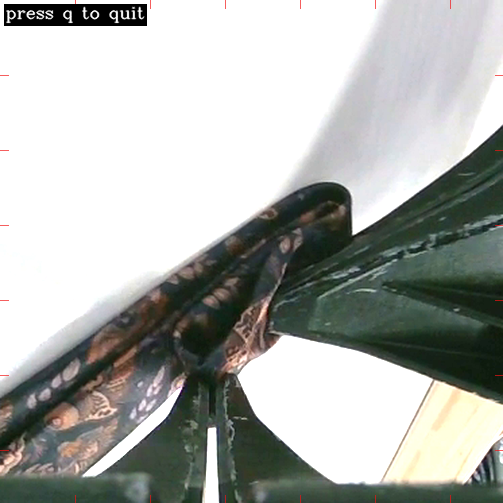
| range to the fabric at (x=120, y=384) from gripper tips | 25 millimeters |
